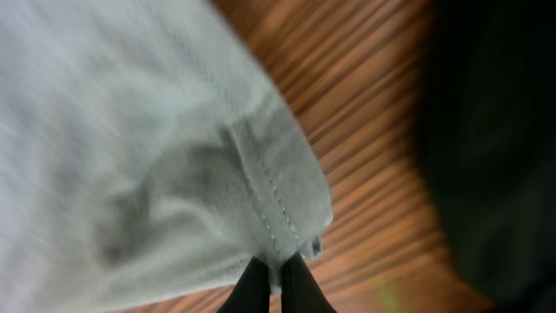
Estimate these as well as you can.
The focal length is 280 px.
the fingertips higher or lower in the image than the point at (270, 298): higher
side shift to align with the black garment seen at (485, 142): 3 in right
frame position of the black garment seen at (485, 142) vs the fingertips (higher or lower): higher
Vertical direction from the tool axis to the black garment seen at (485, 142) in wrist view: up
